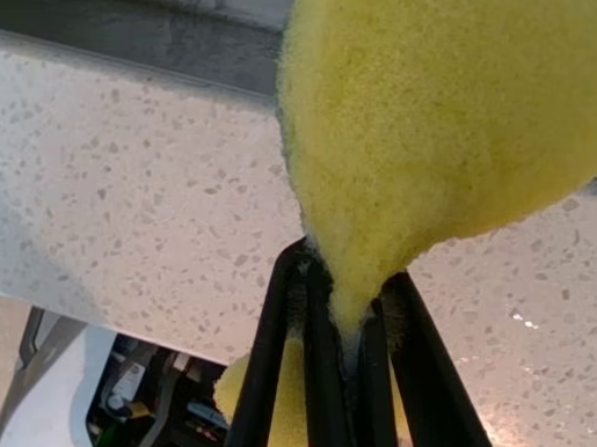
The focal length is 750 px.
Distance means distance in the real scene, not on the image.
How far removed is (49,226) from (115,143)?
0.152 feet

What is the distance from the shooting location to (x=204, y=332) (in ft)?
0.958

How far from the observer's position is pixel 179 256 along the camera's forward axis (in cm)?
28.7

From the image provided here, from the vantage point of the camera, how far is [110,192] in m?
0.286

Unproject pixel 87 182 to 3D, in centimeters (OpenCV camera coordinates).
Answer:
(-8.2, -1.6, 28.7)

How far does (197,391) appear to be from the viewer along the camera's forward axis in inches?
40.52

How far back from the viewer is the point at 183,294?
29.0 centimetres

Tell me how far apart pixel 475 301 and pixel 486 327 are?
0.010 m

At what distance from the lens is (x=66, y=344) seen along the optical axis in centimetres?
106.7

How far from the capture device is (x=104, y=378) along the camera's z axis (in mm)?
1049

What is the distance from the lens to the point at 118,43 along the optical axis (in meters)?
0.313

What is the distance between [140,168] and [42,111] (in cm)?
4.4

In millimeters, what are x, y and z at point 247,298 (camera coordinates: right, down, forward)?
(-20, 29, 284)

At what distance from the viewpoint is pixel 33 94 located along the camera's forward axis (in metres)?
0.283

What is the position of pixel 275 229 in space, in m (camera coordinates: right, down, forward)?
(-0.009, 0.003, 0.276)
